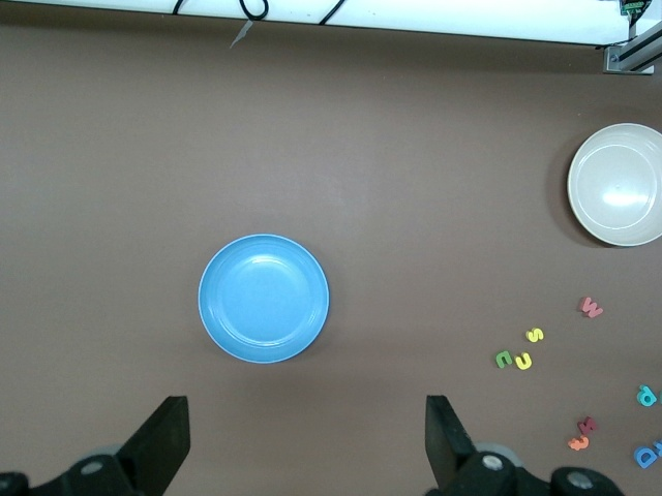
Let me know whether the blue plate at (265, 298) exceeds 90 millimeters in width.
Yes
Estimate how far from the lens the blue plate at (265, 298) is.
About 24.7 inches
